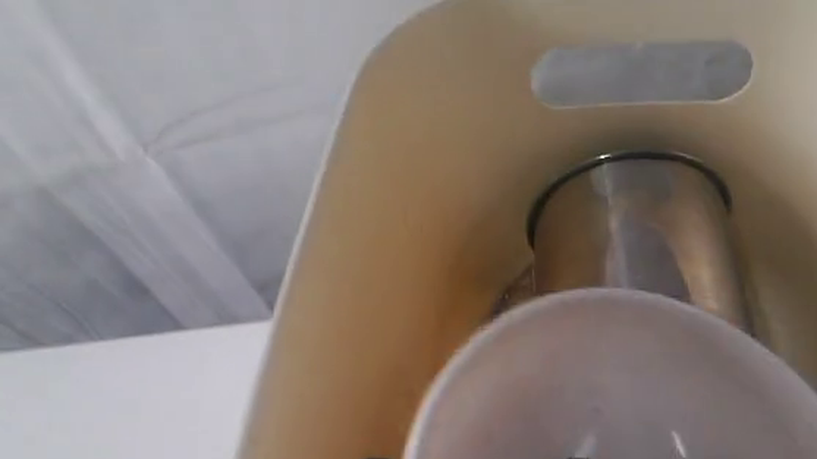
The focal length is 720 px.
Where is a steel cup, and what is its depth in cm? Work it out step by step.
Location: (638, 236)
Endpoints: (529, 225), (730, 245)
Span in the image = sqrt((730 - 529)**2 + (245 - 225)**2) = 202 px
Physical span ~ 7.9 cm
Depth = focal length * physical span / span in the image = 720 * 7.9 / 202 = 28.2 cm
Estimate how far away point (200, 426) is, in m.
0.334
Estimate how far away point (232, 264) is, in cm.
43.7
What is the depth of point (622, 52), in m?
0.257
